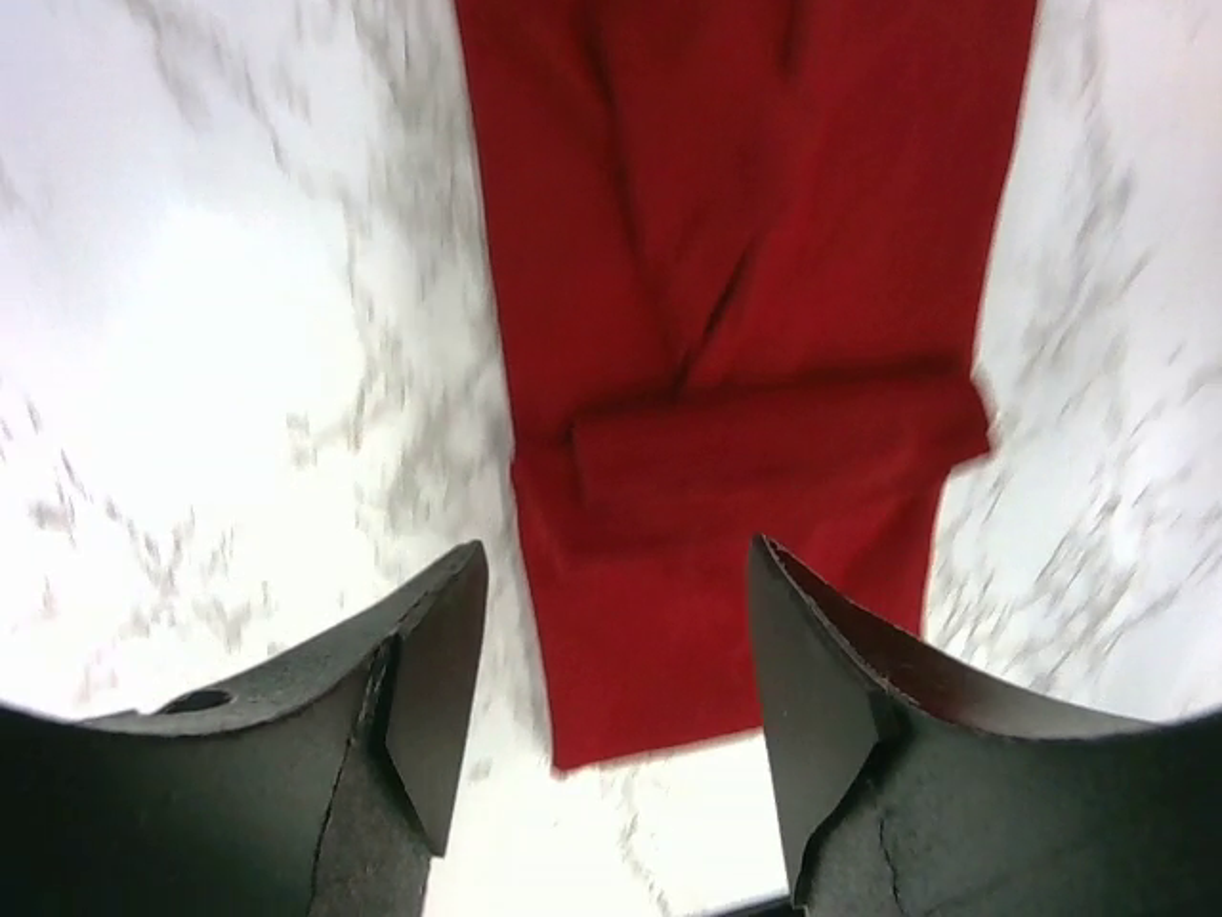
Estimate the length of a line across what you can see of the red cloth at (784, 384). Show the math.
Actual span ≈ 17.4 cm
Edges: (510, 384), (970, 384)
Span in the image = 970 − 510 = 460 px
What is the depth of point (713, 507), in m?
0.269
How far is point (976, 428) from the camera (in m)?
0.277
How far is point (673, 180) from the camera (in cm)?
23.1
